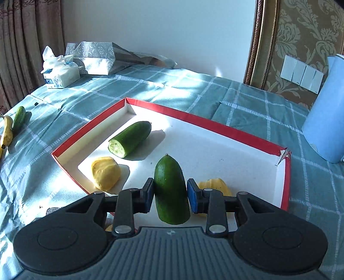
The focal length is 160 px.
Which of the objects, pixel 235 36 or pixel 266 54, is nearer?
pixel 266 54

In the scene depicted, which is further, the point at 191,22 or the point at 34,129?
the point at 191,22

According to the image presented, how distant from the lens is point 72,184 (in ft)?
0.652

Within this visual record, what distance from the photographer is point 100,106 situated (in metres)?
0.348

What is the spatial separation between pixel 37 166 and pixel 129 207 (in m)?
0.253

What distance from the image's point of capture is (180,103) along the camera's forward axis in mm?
361

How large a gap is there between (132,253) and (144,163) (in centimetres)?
18.7

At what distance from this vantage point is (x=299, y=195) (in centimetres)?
18.5

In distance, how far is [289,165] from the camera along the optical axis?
0.599 ft

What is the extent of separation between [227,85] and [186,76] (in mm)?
132

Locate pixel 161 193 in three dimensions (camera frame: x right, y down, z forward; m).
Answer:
(-0.007, 0.040, 0.125)

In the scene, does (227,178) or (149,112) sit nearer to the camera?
(227,178)

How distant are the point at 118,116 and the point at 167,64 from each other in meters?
0.334

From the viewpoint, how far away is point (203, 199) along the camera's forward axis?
0.301ft

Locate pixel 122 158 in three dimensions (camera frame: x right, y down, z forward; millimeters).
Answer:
(-72, 22, 235)

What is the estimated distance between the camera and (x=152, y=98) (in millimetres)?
376

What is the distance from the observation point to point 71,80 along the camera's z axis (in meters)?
0.473
